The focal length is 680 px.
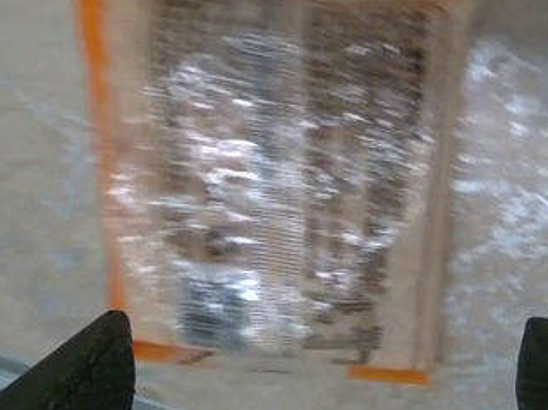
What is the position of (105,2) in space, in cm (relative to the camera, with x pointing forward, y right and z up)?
(13.0, -3.3, 3.9)

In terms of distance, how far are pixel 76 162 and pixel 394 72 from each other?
0.083m

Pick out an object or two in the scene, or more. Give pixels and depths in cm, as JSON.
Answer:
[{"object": "tiny orange bar pack", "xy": [274, 179], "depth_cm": 13.4}]

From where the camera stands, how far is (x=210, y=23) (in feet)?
0.415

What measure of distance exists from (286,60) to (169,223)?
0.147 feet

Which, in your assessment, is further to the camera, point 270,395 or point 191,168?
point 270,395

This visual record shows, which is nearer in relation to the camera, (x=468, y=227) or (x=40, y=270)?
(x=468, y=227)

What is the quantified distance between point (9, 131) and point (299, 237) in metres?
0.078

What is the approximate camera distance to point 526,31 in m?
0.113

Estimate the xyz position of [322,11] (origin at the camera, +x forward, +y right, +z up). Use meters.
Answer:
(0.119, 0.009, 0.035)

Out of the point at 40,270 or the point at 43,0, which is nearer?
the point at 43,0

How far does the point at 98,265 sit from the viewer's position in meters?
0.182

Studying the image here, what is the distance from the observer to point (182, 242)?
0.147 metres

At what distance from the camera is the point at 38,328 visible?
0.204 metres

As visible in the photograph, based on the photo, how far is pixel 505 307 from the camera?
0.479 feet

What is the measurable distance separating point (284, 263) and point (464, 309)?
42 mm

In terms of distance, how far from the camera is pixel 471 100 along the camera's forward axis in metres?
0.123

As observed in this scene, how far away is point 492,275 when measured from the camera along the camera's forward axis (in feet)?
0.468
